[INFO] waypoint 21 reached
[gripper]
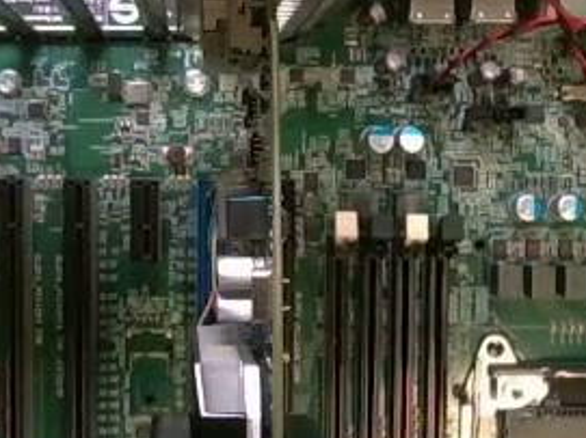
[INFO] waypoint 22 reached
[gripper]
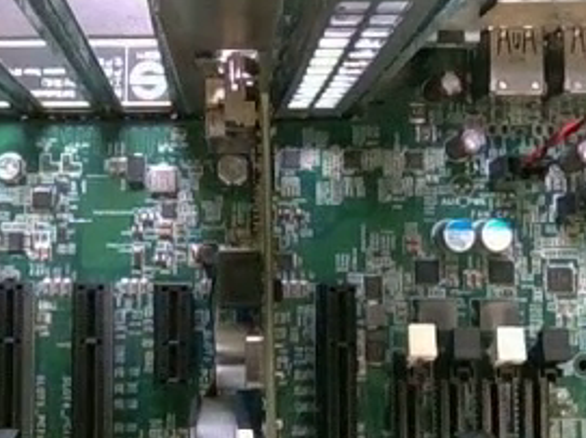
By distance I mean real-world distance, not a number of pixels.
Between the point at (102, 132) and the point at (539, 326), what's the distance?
Just about 12.2 centimeters.
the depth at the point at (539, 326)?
Its depth is about 22.6 centimeters.
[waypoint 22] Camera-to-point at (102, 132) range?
Close to 21.9 centimeters.
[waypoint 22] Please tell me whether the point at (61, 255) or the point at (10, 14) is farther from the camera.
The point at (61, 255), I'd say.
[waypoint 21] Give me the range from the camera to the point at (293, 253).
That's 26.2 centimeters.
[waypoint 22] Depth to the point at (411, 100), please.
Around 22.7 centimeters.
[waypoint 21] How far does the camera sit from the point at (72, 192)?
Roughly 25.3 centimeters.
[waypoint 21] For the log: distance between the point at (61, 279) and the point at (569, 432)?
It's about 16.4 centimeters.
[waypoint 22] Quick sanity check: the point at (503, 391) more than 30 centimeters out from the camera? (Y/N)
N
